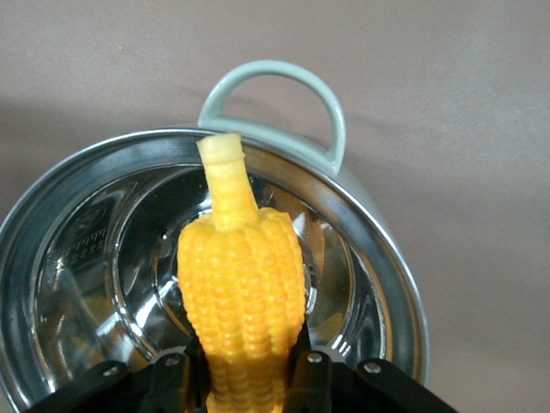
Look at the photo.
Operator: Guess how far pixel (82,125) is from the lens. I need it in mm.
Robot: Roughly 294 millimeters.
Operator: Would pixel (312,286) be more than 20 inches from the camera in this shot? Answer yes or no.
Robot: no
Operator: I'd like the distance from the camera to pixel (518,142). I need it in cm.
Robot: Approximately 25.8 centimeters.
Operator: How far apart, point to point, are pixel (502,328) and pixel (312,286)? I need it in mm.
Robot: Estimated: 192 millimeters.
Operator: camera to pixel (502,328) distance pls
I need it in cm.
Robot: Roughly 29.4 centimeters from the viewpoint.
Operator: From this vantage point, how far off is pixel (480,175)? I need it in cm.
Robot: Approximately 26.7 centimeters.
